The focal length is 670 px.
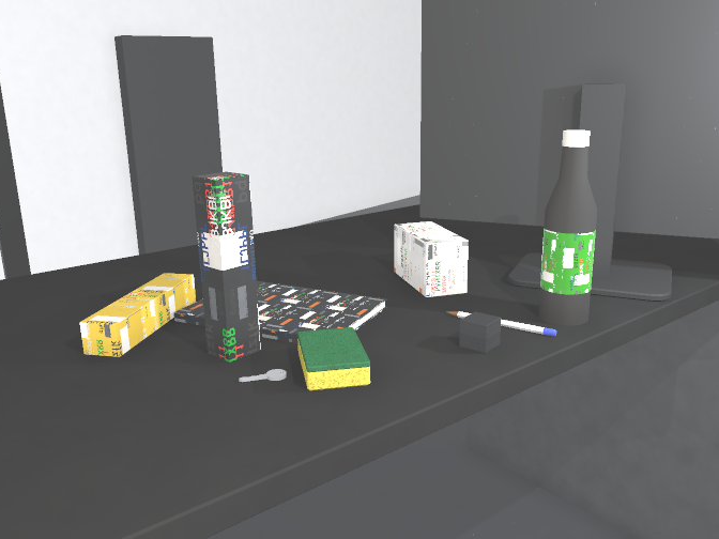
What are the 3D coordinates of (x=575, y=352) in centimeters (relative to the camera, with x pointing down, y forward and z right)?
(9.5, 76.6, 24.5)

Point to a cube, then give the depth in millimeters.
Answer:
(479,332), 739 millimeters

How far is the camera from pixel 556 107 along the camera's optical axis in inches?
37.78

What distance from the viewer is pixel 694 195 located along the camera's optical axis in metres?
0.92

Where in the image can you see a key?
(269,375)

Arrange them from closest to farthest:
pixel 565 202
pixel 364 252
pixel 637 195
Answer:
1. pixel 565 202
2. pixel 637 195
3. pixel 364 252

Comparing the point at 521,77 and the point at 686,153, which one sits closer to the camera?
the point at 686,153

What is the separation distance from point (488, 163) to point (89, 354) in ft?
2.05

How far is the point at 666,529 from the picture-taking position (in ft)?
4.84

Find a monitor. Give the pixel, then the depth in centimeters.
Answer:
[653, 108], 90.9 centimeters

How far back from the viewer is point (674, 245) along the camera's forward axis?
1.18 metres

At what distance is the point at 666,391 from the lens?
4.639 ft

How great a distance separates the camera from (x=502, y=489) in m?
1.73

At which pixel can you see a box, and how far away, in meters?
(136, 314), 0.779 meters

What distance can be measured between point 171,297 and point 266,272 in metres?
0.23

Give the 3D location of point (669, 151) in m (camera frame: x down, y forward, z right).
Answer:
(-0.161, 0.915, 0.421)

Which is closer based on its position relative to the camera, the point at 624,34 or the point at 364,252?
the point at 624,34

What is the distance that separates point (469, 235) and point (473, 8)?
442 millimetres

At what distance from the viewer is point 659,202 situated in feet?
3.07

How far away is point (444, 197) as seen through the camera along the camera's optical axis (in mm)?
1064

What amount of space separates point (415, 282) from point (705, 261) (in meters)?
0.49
